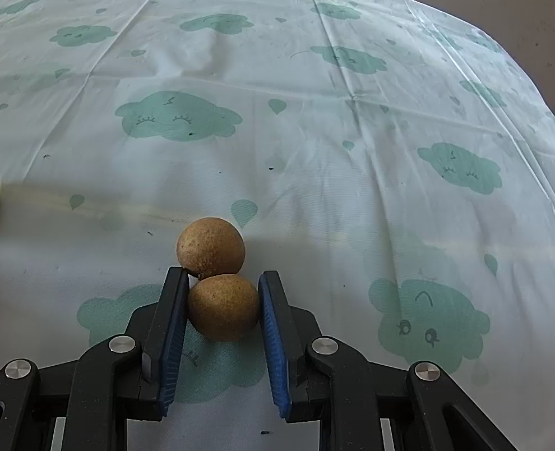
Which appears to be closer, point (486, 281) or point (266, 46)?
point (486, 281)

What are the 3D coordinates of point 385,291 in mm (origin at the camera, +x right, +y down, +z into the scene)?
(47, 29, 144)

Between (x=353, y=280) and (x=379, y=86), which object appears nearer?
(x=353, y=280)

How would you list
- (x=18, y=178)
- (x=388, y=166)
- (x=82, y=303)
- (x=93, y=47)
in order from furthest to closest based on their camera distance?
(x=93, y=47) > (x=388, y=166) > (x=18, y=178) > (x=82, y=303)

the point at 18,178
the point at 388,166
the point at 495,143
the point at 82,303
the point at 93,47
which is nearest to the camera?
the point at 82,303

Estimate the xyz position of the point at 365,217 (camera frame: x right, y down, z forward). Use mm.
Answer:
(43, -3, 164)

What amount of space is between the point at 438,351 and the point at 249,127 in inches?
5.91

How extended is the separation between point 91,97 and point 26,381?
0.179 meters

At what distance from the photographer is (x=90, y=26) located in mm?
238

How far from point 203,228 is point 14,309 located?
8.4cm

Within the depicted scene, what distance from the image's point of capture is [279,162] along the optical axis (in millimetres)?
175

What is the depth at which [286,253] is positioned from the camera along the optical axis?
0.146m

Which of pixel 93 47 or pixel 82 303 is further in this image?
pixel 93 47

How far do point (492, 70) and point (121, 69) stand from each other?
41.4cm

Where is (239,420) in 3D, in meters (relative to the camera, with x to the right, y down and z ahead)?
(-0.010, 0.067, 0.104)

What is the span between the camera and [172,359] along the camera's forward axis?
0.084m

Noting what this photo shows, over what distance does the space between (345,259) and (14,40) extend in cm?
33.0

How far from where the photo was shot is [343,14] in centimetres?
32.7

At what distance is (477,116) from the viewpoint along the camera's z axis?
0.254 meters

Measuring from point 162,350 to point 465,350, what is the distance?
12.9 cm

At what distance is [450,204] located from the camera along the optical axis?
0.600ft

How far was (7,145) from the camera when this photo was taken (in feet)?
0.482

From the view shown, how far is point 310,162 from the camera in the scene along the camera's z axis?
0.588 ft
